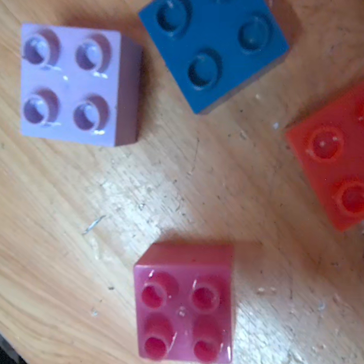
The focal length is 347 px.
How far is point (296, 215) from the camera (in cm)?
12.1
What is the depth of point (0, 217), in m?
0.137
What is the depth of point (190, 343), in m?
0.110
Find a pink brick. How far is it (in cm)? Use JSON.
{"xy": [183, 303], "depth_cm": 10.9}
